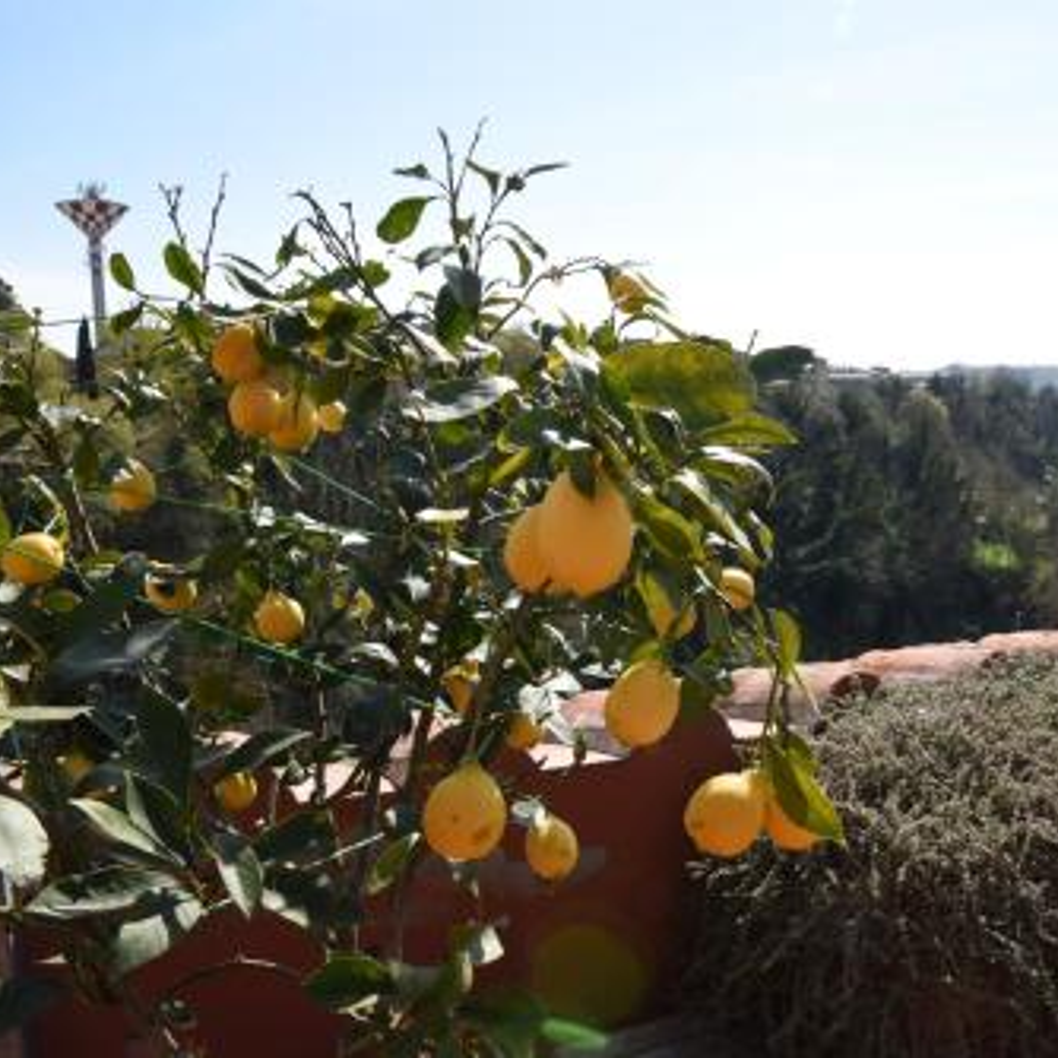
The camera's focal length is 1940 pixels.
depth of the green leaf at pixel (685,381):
54.5 inches
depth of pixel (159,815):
58.1 inches
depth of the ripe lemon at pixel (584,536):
52.9 inches
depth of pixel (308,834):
63.7 inches
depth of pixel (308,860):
64.7 inches
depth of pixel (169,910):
56.4 inches
